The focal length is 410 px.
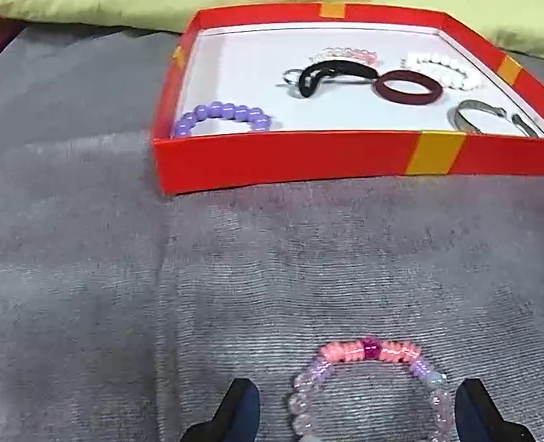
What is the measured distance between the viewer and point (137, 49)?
37.0cm

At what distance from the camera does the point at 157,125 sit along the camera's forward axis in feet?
0.632

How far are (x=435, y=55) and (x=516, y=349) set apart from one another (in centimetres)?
27.7

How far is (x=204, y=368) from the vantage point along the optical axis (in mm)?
130

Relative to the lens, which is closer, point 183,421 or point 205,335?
point 183,421

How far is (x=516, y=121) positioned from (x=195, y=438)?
277mm

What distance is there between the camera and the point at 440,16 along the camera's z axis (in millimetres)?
376

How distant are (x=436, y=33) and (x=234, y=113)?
290 mm

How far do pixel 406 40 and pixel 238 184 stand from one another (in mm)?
273

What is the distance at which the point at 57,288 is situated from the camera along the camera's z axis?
0.513 ft

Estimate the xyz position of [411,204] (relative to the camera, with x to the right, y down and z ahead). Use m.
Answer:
(0.066, -0.009, 0.185)

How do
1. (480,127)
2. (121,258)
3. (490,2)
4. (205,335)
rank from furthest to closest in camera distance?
(490,2) > (480,127) > (121,258) > (205,335)

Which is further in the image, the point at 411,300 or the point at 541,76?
the point at 541,76

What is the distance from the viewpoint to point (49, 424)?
0.115 m

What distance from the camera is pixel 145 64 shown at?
339mm

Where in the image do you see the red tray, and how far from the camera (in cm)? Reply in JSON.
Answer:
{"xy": [374, 156], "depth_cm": 19.1}

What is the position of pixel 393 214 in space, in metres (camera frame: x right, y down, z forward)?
(0.055, -0.004, 0.180)

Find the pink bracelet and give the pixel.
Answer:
[370, 411]

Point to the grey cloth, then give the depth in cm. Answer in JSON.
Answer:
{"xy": [57, 292], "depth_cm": 15.5}

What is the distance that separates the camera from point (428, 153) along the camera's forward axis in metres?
0.191
